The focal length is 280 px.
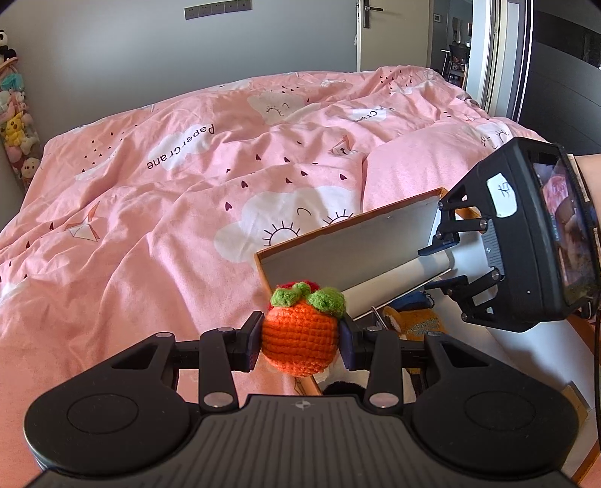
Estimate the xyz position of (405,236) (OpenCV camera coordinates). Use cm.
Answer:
(9.8, -0.8, 25.2)

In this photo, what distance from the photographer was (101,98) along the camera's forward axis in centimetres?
102.5

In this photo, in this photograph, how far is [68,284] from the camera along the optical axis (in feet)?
0.764

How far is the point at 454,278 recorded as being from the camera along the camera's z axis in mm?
231

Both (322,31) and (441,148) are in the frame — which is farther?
(322,31)

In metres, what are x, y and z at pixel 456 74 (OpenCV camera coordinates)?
(1.443, -1.634, 2.002)

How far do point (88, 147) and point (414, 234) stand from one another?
850 mm

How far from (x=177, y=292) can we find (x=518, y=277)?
305 millimetres

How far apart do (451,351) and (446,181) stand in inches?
12.11

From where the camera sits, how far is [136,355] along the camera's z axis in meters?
0.076

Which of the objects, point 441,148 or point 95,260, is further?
point 441,148

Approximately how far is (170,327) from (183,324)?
0.046 feet

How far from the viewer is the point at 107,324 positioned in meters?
0.223

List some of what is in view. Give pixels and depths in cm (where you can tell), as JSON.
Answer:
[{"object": "pink duvet", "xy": [187, 187]}, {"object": "open orange-rimmed box", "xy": [339, 228]}, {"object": "orange crocheted fruit", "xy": [300, 337], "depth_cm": 11.4}]

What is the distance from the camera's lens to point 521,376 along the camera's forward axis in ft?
0.186

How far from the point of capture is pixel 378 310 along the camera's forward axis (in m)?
0.227

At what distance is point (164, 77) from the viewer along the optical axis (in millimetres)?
1100

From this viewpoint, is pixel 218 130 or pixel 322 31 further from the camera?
pixel 322 31
